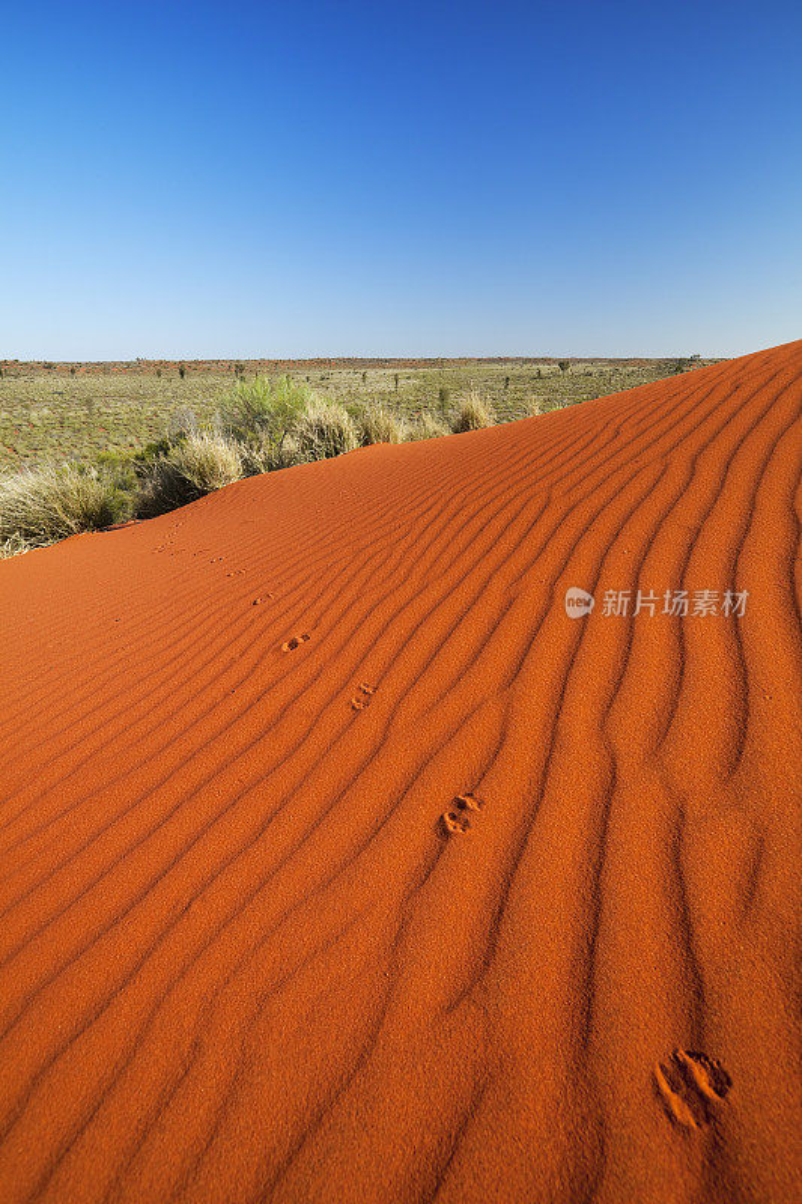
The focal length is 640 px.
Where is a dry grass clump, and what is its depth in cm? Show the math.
Location: (190, 473)
Opposite edges: (137, 506), (235, 444)
Size in the image = √((235 - 137)² + (506 - 444)²) = 116 px
Real size ≈ 63.8 cm
Distance from the camera = focal length · real size / size in the image = 640 · 63.8 / 116 = 352.0 cm
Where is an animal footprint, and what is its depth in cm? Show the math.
Location: (691, 1087)
Opposite edges: (683, 1049), (700, 1127)
Size in the image = √((700 - 683)² + (1127 - 1049)²) = 80 px
Real size ≈ 6.6 cm
Distance from the camera = focal length · real size / size in the image = 640 · 6.6 / 80 = 52.8 cm
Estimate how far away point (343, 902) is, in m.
0.707
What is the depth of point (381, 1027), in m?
0.601
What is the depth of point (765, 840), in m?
0.663
